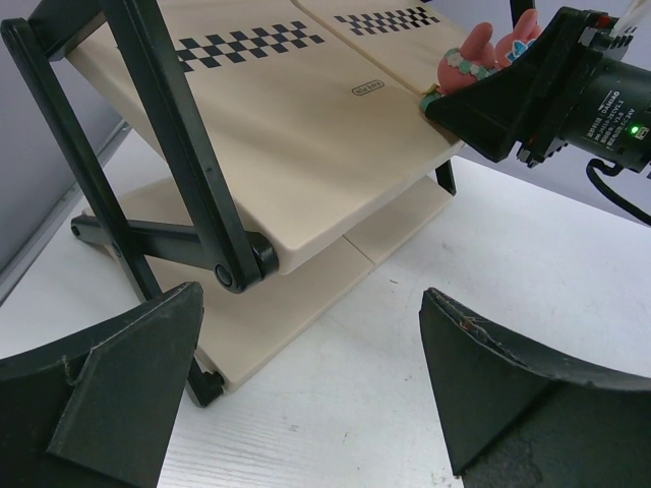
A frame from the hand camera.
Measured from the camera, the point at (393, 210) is 0.572 m away.
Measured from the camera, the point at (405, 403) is 0.428 m away.
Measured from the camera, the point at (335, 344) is 0.444 m away.
